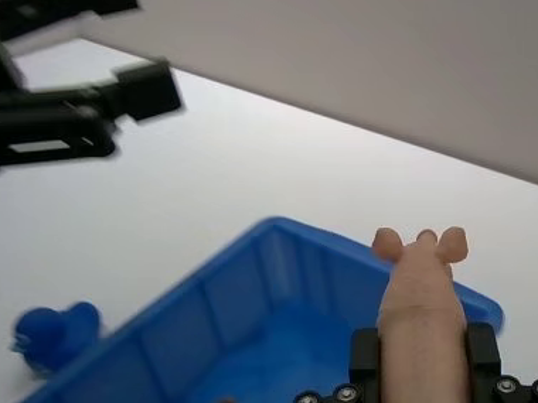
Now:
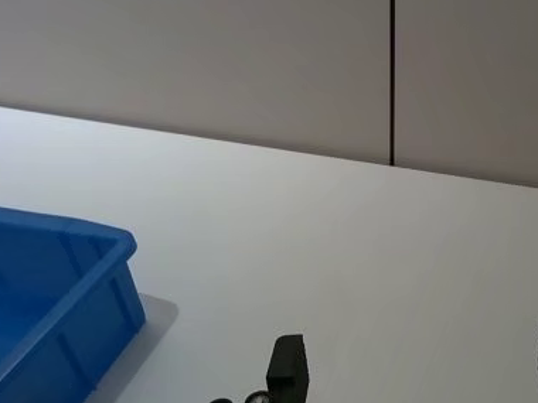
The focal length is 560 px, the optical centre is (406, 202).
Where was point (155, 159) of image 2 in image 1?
[461, 191]
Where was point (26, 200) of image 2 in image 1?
[339, 215]
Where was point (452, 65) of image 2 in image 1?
out of view
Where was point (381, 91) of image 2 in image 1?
out of view
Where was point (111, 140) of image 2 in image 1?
[415, 162]
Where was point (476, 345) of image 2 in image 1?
out of view
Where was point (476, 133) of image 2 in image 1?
out of view
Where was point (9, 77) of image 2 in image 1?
[324, 83]
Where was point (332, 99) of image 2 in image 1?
out of view
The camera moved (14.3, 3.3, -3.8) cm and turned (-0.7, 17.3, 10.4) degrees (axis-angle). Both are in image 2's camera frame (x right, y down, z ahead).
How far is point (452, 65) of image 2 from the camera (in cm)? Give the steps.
In image 1: out of view, so can't triangulate
Estimated depth ≈ 49.1 cm
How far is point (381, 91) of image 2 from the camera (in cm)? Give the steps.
In image 1: out of view, so can't triangulate
Estimated depth ≈ 52.3 cm
